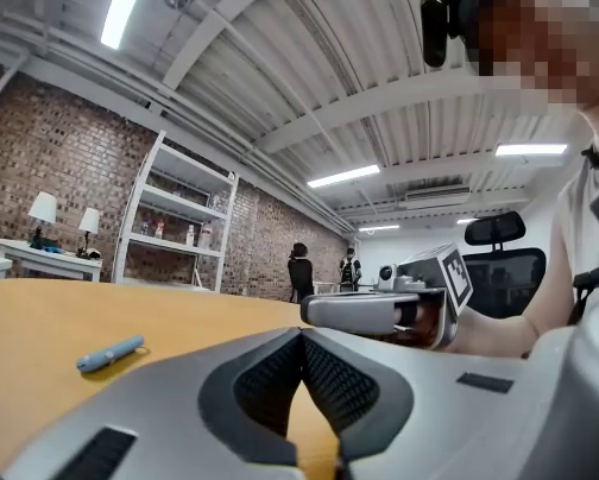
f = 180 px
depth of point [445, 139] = 6.9 feet
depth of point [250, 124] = 7.4 feet
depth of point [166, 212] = 5.7 feet
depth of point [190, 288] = 5.2 feet
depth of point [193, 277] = 6.6 feet
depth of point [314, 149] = 9.1 feet
